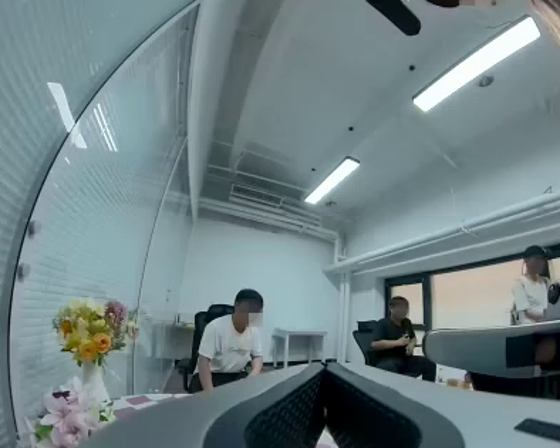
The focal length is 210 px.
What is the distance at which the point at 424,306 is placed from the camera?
2732mm

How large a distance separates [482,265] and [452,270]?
0.474m

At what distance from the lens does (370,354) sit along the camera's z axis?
200.3cm

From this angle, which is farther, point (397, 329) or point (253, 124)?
point (253, 124)

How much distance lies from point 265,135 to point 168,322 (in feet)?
8.853

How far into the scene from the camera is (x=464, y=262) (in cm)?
231.4

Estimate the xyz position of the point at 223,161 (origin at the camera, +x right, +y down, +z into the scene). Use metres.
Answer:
(-0.925, -1.029, 3.556)

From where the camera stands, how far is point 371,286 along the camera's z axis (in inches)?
144.61

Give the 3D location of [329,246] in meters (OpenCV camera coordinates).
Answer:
(1.061, 0.486, 4.559)

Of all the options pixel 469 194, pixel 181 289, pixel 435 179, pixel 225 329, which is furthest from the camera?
pixel 181 289

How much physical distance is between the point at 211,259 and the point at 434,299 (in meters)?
3.746

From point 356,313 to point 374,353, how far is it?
6.263ft

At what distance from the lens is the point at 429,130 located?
2202 mm

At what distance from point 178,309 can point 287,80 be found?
11.363 feet

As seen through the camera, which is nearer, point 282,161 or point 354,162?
point 354,162

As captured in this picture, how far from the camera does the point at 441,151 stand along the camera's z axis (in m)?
2.218

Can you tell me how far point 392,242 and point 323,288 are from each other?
5.674ft

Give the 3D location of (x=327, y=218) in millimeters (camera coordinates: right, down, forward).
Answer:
(996, -134, 4466)

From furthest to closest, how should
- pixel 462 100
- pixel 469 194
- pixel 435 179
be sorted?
1. pixel 435 179
2. pixel 469 194
3. pixel 462 100

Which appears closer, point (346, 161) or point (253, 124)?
point (346, 161)

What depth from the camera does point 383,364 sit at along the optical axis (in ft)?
5.856

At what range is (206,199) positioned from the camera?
3.633 meters

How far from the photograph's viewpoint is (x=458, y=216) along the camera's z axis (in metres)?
2.187
